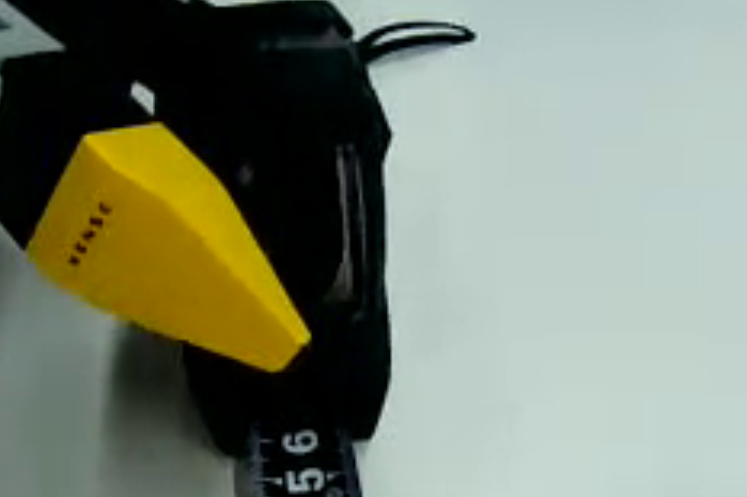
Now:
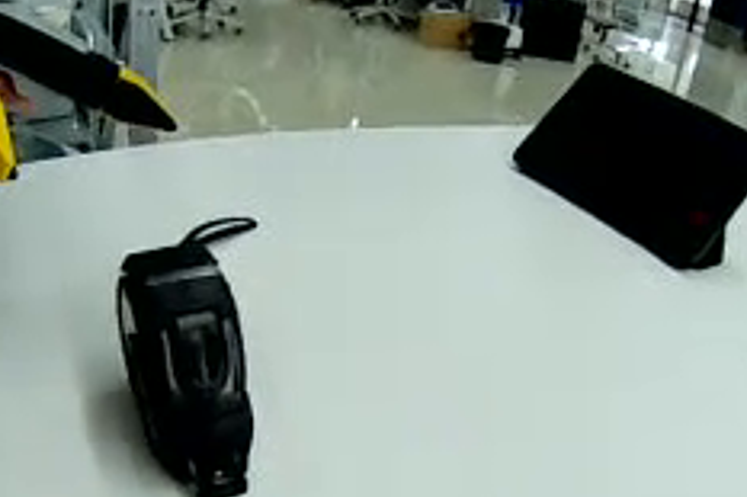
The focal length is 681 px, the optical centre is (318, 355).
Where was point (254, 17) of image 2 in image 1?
out of view
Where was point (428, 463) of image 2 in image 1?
[704, 491]
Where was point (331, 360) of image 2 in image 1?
[563, 255]
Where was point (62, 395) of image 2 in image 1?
hidden
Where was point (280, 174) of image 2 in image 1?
out of view
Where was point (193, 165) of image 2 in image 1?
out of view
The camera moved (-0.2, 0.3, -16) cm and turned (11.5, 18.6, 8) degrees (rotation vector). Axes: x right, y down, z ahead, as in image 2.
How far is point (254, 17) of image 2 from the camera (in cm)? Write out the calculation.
Same point in image 1: out of view, so can't triangulate
Depth ~ 463.9 cm
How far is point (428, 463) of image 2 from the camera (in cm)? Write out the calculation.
Same point in image 1: (704, 491)
Lens distortion: too large to triangulate
Depth ~ 32.2 cm
